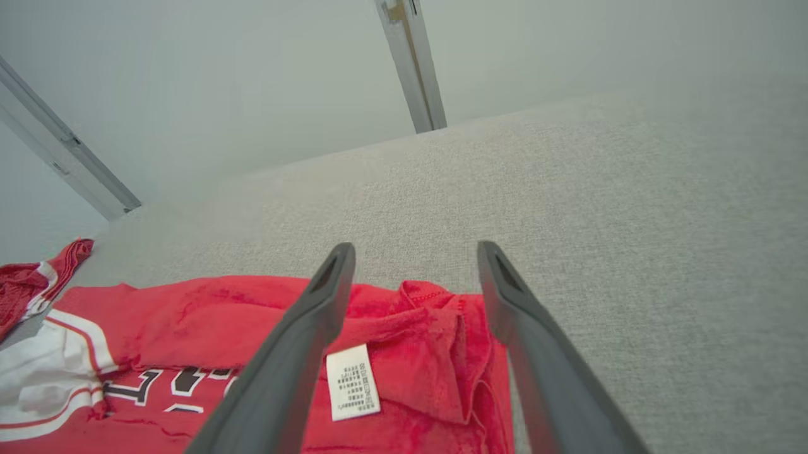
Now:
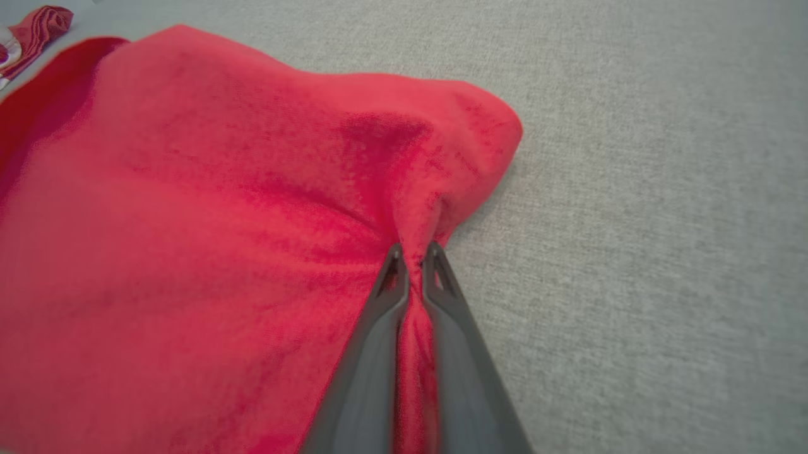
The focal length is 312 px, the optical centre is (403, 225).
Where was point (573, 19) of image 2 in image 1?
[399, 192]
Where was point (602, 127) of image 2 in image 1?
[400, 262]
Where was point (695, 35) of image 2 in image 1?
[463, 185]
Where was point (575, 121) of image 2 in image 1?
[387, 261]
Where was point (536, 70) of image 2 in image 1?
[373, 233]
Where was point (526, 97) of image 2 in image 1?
[365, 252]
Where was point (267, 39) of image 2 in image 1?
[228, 243]
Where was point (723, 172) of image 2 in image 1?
[456, 272]
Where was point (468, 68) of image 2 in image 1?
[338, 240]
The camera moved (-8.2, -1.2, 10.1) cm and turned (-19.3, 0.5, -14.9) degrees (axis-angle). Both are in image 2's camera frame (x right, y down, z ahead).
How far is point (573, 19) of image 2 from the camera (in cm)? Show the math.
In image 1: (399, 192)
Lens distortion: small
With the camera's turn undone = (399, 192) rotated by (19.3, -0.5, 14.9) degrees = (420, 78)
Parallax in x = 420 − 573 = -153 px
Pixels from centre = 420 − 403 = 17 px
Depth = (focal length × move right − pixels from centre × move ahead) / parallax = (312 × (-8.2) − 17 × 10.1) / (-153) = (-2558.4 − 171.7) / (-153) = -2730.1 / (-153) = 17.8 cm
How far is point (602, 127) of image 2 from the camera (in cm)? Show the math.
In image 1: (400, 262)
Lens distortion: small
With the camera's turn undone = (400, 262) rotated by (19.3, -0.5, 14.9) degrees = (402, 154)
Parallax in x = 402 − 602 = -200 px
Pixels from centre = 402 − 403 = -1 px
Depth = (focal length × move right − pixels from centre × move ahead) / parallax = (312 × (-8.2) − (-1) × 10.1) / (-200) = (-2558.4 − (-10.1)) / (-200) = -2548.3 / (-200) = 12.7 cm
